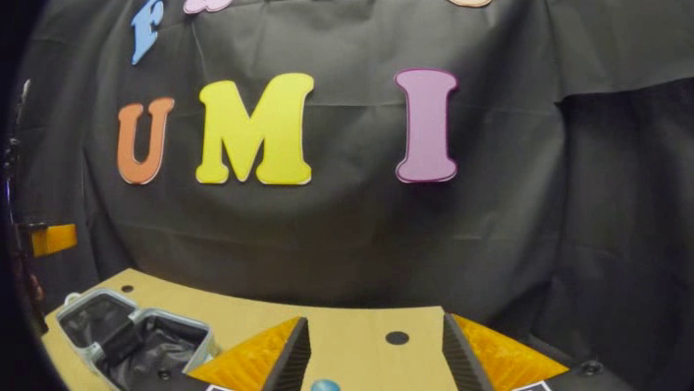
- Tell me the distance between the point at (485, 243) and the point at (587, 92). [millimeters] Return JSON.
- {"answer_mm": 612}
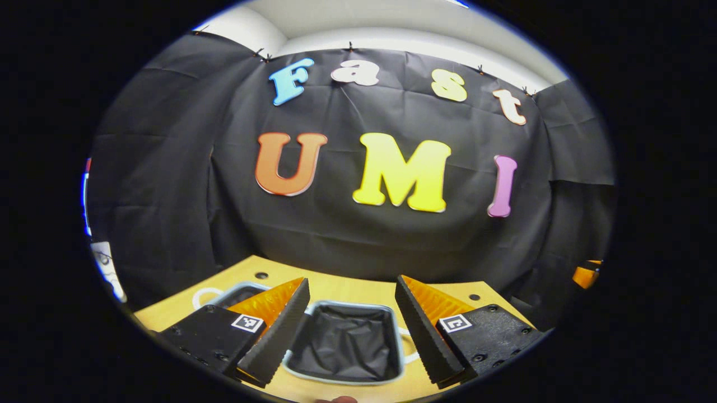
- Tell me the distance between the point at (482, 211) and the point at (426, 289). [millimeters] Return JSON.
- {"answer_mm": 647}
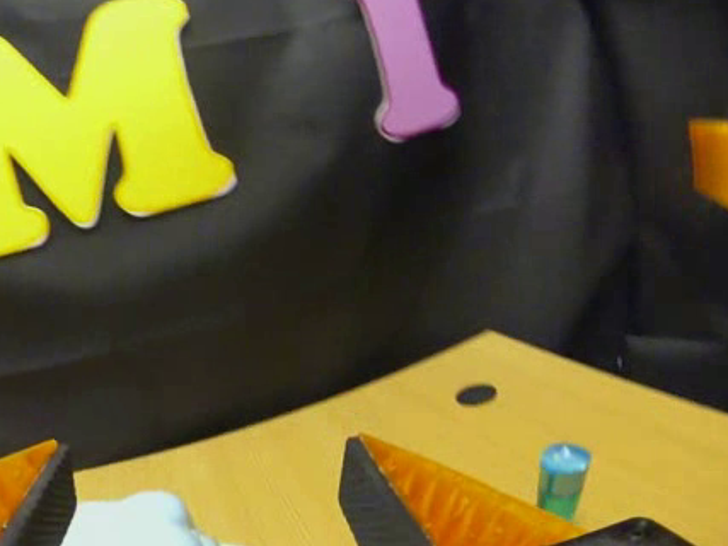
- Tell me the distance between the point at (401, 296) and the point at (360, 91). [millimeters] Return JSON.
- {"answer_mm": 320}
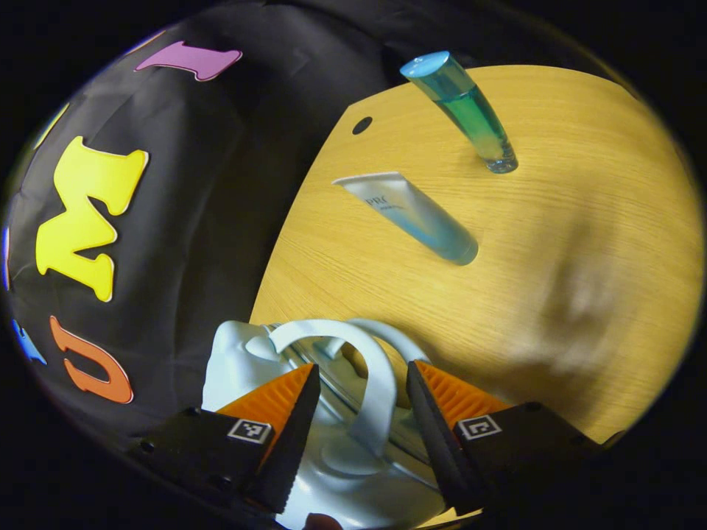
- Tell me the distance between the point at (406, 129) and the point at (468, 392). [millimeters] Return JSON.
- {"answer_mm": 335}
